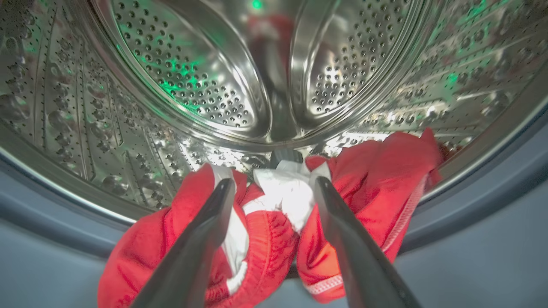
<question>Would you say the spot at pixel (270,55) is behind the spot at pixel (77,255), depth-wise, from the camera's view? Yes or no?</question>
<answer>yes</answer>
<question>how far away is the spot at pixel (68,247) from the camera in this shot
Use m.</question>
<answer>0.126 m</answer>
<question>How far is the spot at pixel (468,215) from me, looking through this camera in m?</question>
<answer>0.105 m</answer>
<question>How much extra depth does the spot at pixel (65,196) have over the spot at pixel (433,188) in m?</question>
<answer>0.024 m</answer>
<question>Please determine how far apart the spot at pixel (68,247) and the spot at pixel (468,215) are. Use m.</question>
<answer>0.235 m</answer>
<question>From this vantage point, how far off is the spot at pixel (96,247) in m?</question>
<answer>0.138 m</answer>
